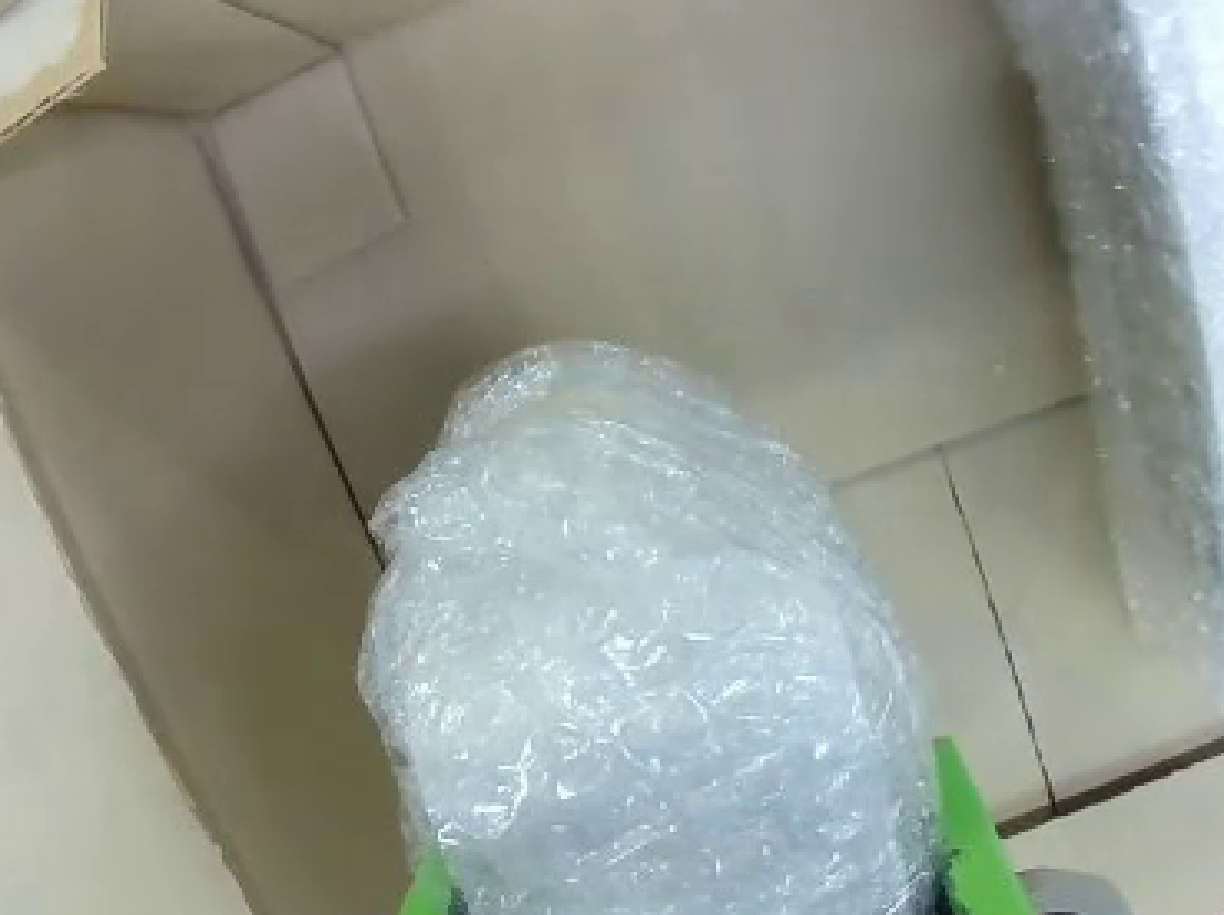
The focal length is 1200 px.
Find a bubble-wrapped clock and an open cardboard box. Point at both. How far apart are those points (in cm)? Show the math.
Bubble-wrapped clock: at (648, 784), depth ≈ 11.6 cm
Open cardboard box: at (562, 170), depth ≈ 24.0 cm
Difference across the image ≈ 9.5 cm
Depth difference = 24.0 - 11.6 = 12.4 cm
Total distance = √(difference across the image² + depth difference²) = √(9.5² + 12.4²) = 15.6 cm
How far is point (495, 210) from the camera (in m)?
0.243
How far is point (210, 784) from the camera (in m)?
0.171
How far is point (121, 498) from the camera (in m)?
0.175
